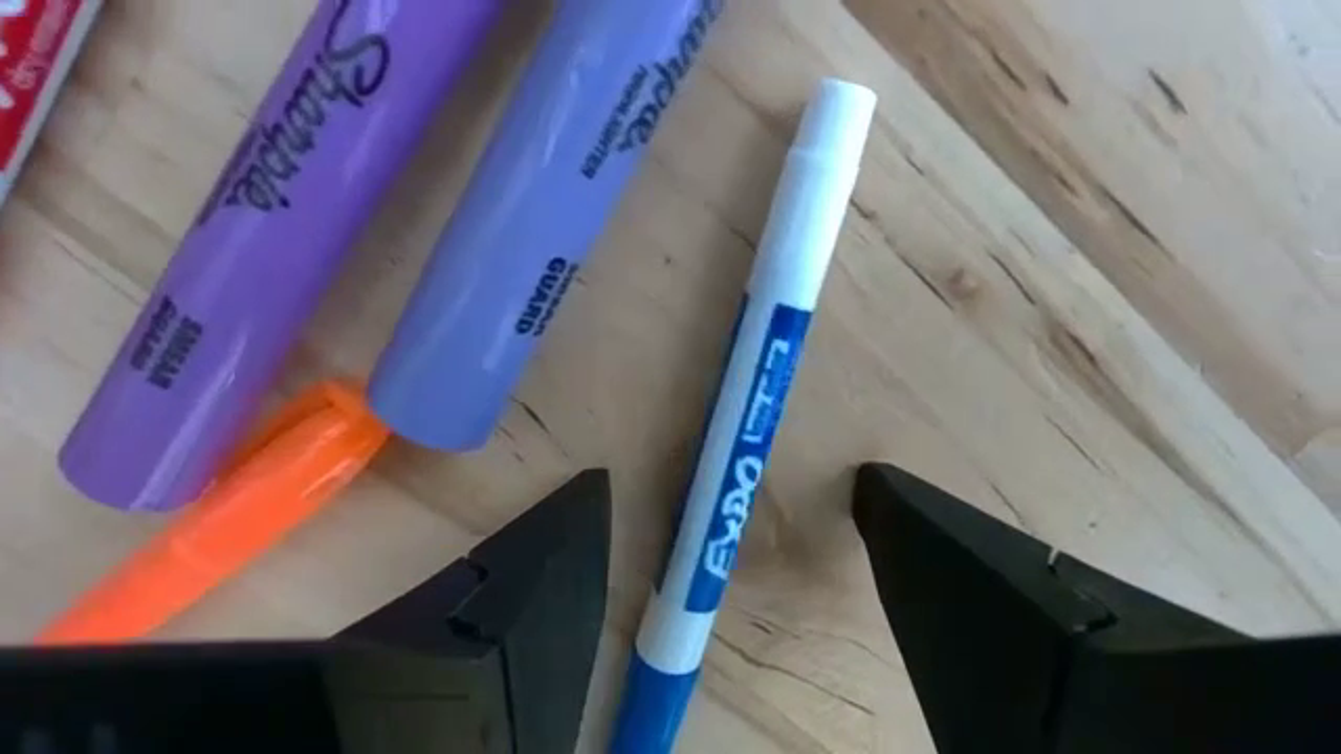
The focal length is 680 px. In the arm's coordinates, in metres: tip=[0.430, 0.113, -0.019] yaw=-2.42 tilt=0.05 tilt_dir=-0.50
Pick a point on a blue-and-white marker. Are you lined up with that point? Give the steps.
Blue-and-white marker: at (751, 419)
Spot straight below the gripper: (746, 492)
Offset right in the picture ≈ -0.001 m
Offset up in the picture ≈ 0.018 m
Picture right, in the arm's axes = (cos(yaw), sin(yaw)) = (cos(-2.42), sin(-2.42)) = (-0.751, -0.661)
Picture up, in the arm's axes = (-sin(yaw), cos(yaw)) = (0.661, -0.751)
Move = offset right · picture right + offset up · picture up = -0.001 · (-0.751, -0.661) + 0.018 · (0.661, -0.751) = (0.013, -0.013) m
Target = tip + move = (0.430, 0.113) + (0.013, -0.013) = (0.443, 0.100) m
Length of the move = √(0.013² + (-0.013)²) = 0.018 m
Lined up (within 0.02 m)? 0.018 < 0.02, so yes
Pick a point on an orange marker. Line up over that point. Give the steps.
Orange marker: at (223, 522)
Spot straight below the gripper: (746, 492)
Offset right in the picture ≈ -0.073 m
Offset up in the picture ≈ 0.003 m
Picture right, in the arm's axes = (cos(yaw), sin(yaw)) = (cos(-2.42), sin(-2.42)) = (-0.751, -0.661)
Picture up, in the arm's axes = (-sin(yaw), cos(yaw)) = (0.661, -0.751)
Move = offset right · picture right + offset up · picture up = -0.073 · (-0.751, -0.661) + 0.003 · (0.661, -0.751) = (0.057, 0.046) m
Target = tip + move = (0.430, 0.113) + (0.057, 0.046) = (0.487, 0.159) m
Length of the move = √(0.057² + 0.046²) = 0.073 m
Lined up already (within 0.02 m)? 0.073 ≥ 0.02, so no
